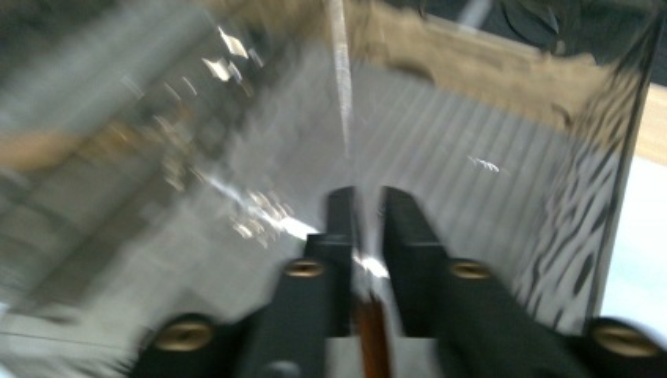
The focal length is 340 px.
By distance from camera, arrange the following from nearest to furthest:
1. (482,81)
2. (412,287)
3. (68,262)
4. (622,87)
(412,287) < (622,87) < (68,262) < (482,81)

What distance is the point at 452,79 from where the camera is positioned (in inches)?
9.52

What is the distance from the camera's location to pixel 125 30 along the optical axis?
284mm

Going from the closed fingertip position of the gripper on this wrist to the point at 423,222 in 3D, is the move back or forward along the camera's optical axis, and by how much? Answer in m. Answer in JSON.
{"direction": "back", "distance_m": 0.027}

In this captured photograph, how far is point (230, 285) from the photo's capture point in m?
0.183

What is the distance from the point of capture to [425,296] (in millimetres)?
75

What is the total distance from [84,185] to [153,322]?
106 millimetres

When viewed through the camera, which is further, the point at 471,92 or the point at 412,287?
the point at 471,92

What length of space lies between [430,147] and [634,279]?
12.4 cm

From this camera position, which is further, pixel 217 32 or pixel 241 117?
pixel 217 32

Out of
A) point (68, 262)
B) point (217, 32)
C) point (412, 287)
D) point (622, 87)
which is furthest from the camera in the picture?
point (217, 32)

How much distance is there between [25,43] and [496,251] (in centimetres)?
32.9

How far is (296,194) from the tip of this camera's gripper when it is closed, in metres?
0.100

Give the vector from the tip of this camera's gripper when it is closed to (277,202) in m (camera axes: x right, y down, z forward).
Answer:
(-0.042, 0.002, 0.093)

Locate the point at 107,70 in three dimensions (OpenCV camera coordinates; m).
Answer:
(-0.177, -0.093, 0.267)

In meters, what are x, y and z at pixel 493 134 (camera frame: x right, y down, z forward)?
(0.104, -0.035, 0.221)

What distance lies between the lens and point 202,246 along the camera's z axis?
0.194 m

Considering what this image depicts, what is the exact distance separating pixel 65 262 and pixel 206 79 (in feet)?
0.493

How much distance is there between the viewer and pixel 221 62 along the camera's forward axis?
265 millimetres

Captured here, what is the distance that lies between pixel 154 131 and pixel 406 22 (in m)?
0.190

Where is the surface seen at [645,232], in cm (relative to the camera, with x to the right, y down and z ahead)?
(16.8, 2.3, 18.2)

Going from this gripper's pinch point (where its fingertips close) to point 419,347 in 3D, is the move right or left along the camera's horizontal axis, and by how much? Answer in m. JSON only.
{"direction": "right", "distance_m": 0.033}

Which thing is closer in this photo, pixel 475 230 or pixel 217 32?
pixel 475 230

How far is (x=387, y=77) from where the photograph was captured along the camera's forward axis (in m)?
0.250

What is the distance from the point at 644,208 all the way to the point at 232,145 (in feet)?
0.805

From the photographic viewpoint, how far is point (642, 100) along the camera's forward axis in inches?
5.17

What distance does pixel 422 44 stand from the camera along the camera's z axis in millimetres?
243
